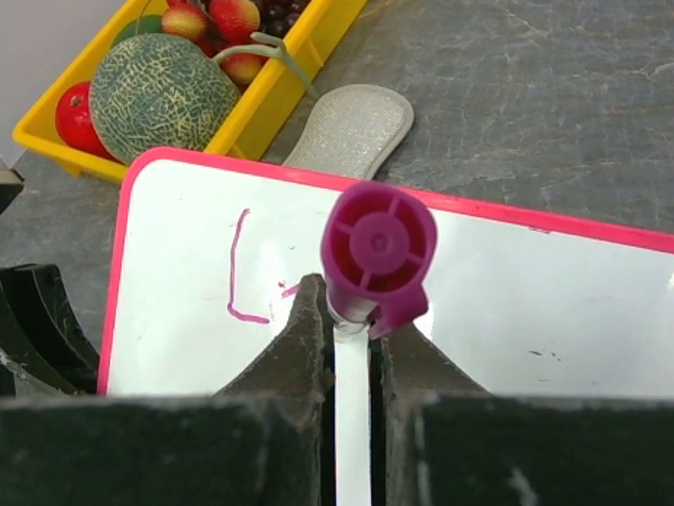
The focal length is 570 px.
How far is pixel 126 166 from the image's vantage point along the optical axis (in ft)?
1.516

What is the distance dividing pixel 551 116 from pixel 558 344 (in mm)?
284

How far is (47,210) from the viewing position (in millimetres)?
567

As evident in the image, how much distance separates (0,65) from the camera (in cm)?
65.9

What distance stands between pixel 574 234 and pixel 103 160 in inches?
15.97

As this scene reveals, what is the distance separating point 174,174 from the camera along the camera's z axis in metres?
0.255

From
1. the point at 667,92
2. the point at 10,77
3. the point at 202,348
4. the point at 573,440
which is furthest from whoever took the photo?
the point at 10,77

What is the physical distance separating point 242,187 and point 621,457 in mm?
217

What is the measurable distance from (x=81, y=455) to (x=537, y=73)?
473 mm

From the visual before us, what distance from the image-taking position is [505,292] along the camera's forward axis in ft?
0.626

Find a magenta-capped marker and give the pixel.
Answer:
(377, 245)

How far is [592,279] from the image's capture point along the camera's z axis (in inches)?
6.96

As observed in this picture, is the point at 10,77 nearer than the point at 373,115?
No

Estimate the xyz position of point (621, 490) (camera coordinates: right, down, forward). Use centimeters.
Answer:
(1.5, 1.3, 3.0)

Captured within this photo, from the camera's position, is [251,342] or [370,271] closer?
[370,271]

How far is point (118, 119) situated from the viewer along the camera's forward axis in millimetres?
423

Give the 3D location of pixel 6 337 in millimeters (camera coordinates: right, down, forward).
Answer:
(-149, 38, 264)

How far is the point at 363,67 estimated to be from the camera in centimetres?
51.5
